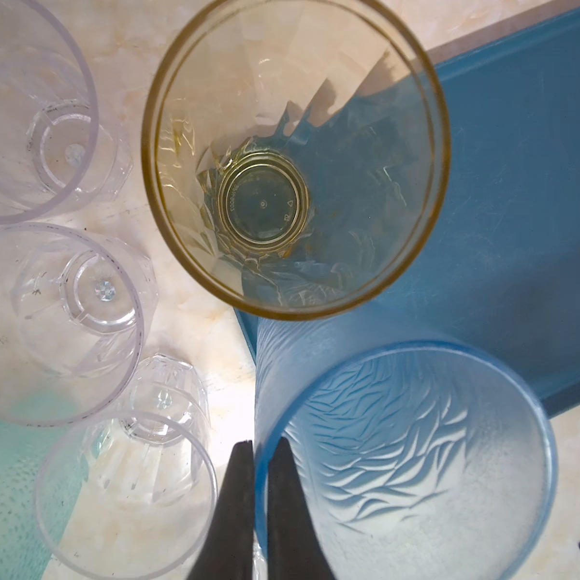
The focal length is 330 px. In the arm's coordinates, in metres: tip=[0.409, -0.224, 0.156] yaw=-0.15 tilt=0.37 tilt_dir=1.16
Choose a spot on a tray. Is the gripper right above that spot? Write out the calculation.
Tray: at (561, 270)
Going straight down, the gripper lands at: (233, 327)
Gap right in the image: about 0.257 m
Gap up in the image: about 0.036 m
Image right, in the arm's axes = (cos(yaw), sin(yaw)) = (cos(-0.15), sin(-0.15)) = (0.989, -0.149)
Image up, in the arm's axes = (-sin(yaw), cos(yaw)) = (0.149, 0.989)
Move = gap right * image right + gap up * image up = 0.257 * (0.989, -0.149) + 0.036 * (0.149, 0.989) = (0.260, -0.003) m
Target = tip + move = (0.409, -0.224) + (0.260, -0.003) = (0.669, -0.227) m
Distance to move = sqrt(0.260^2 + (-0.003)^2) = 0.260 m
Lined up (within 0.02 m)? 0.260 >= 0.02, so no
